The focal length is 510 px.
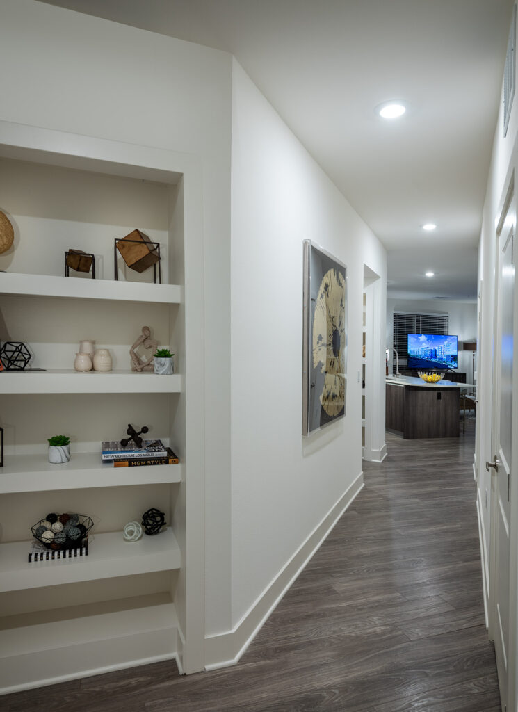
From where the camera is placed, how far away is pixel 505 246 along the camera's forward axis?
7.03 feet

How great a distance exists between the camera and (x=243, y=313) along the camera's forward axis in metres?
2.34

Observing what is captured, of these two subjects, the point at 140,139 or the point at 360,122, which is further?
the point at 360,122

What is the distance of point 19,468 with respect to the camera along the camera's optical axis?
78.6 inches

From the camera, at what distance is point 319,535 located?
3.60 m

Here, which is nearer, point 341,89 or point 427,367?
point 341,89

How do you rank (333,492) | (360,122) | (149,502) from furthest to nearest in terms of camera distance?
(333,492) → (360,122) → (149,502)

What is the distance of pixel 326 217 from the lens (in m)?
3.69

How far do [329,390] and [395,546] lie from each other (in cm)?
119

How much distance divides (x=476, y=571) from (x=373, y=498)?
158 cm

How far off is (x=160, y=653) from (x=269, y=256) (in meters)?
1.91

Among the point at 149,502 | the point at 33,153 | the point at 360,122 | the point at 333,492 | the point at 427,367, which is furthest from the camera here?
the point at 427,367

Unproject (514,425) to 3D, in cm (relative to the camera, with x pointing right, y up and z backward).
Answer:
(76, -21, -154)

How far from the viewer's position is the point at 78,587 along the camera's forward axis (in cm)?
231

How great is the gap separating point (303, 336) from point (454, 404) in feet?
19.4

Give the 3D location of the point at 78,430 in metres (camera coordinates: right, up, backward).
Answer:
(-0.80, -0.33, -2.28)

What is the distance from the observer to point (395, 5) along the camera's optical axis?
1.85m

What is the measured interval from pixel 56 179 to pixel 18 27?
0.56 m

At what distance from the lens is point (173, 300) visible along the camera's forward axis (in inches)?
84.2

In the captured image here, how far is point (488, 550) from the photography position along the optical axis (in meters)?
3.05

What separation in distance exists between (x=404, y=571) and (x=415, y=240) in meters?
3.97

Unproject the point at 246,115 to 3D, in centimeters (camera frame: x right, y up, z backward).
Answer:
(-6, 110, -236)

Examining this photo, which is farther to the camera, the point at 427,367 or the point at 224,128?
the point at 427,367
